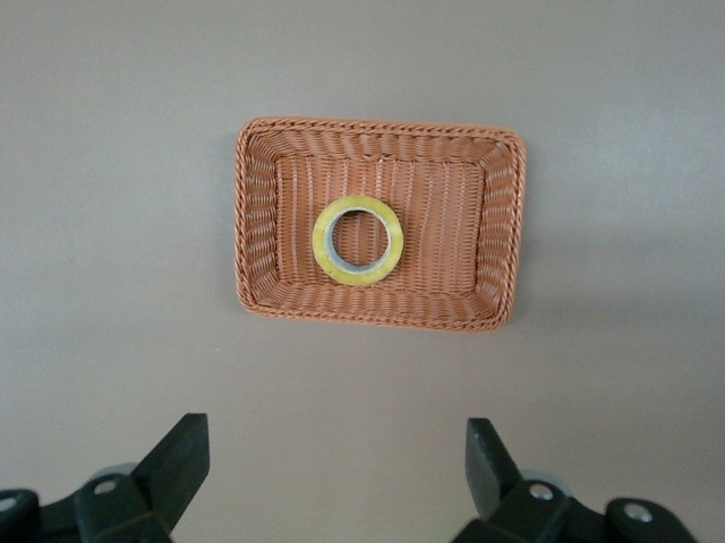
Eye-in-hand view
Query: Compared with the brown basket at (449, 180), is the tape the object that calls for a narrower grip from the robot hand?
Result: Yes
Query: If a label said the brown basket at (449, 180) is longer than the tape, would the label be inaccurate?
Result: No
